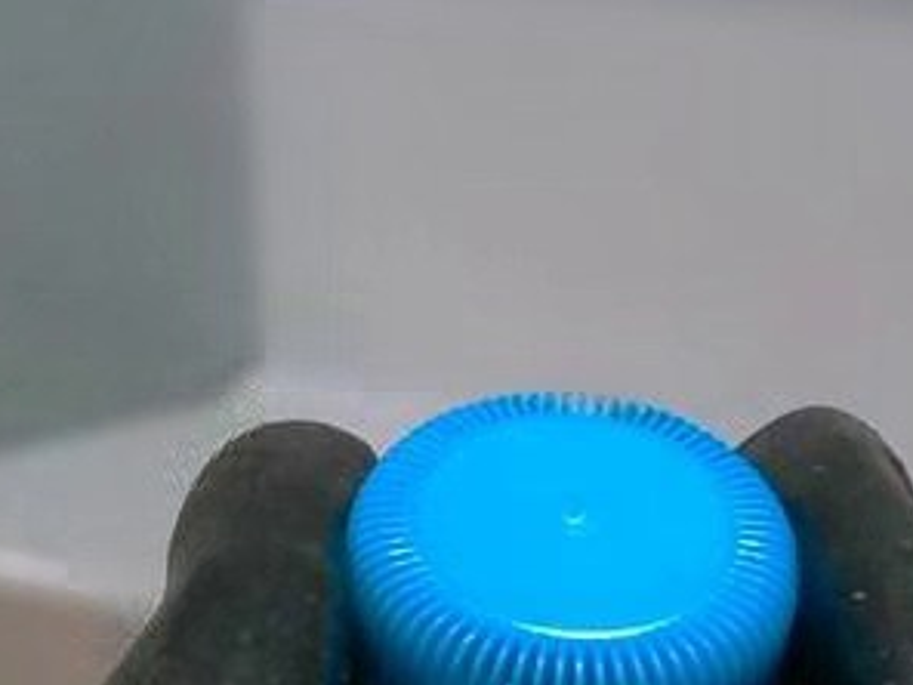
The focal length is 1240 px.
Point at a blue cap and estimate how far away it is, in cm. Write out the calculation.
Pixel: (575, 572)
Edge pixels: (362, 623), (788, 623)
Span in the image = 788 - 362 = 426 px
Physical span ≈ 2.6 cm
Distance = focal length * physical span / span in the image = 1240 * 2.6 / 426 = 7.6 cm
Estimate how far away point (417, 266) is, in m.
0.245
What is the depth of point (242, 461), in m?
0.086
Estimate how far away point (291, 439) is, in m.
0.087
